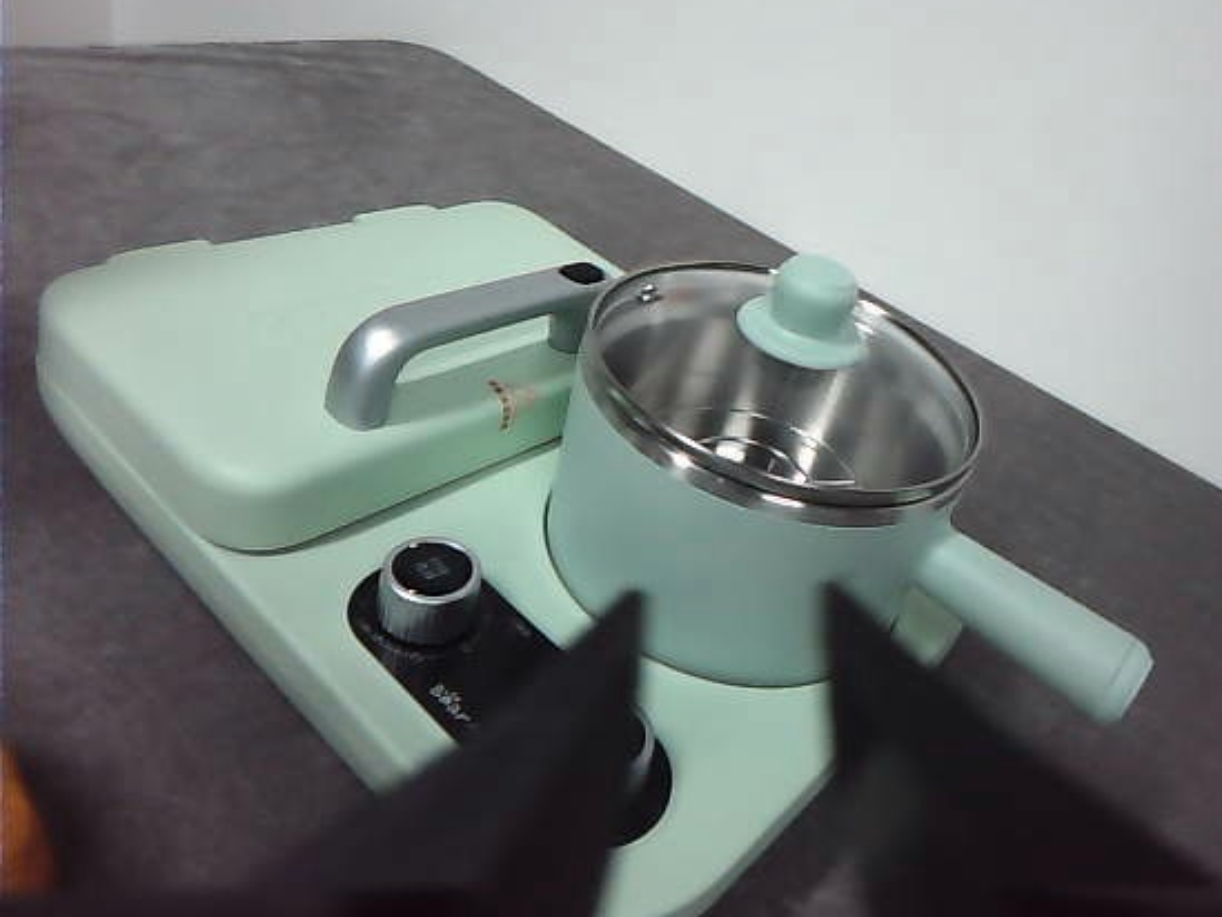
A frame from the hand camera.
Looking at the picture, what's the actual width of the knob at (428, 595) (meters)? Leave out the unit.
0.03
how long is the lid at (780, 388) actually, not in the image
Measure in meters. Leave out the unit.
0.15
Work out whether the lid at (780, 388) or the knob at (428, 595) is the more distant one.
lid
